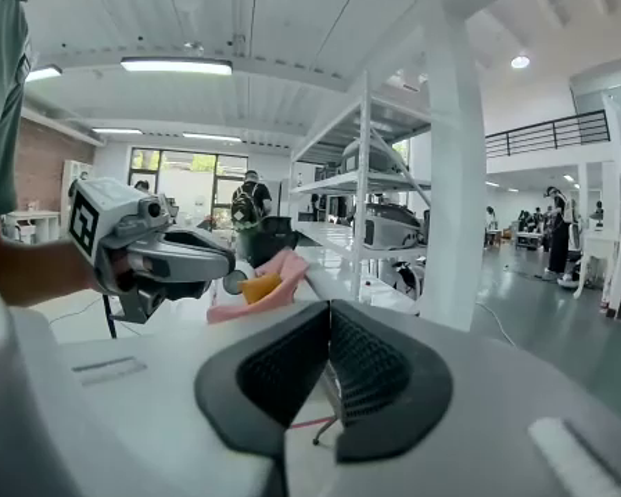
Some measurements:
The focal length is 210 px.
### For the spot at pixel (305,133) and the spot at pixel (167,272), how much farther from the camera is the first, in m? Answer in JSON.
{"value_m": 3.92}

### What is the distance between the camera and the spot at pixel (210,209), in m? Answer in JSON.
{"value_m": 5.00}

### Would you say the spot at pixel (234,146) or the spot at pixel (391,295) is farther from the camera? Answer in JSON.
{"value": "spot at pixel (234,146)"}

### distance from camera to the spot at pixel (498,97), in m? Answer in JSON.
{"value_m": 3.56}

### Please compute the straight-line distance between the spot at pixel (234,146) and the spot at pixel (391,295). Report lengths in m. Answer in JSON.
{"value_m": 5.01}

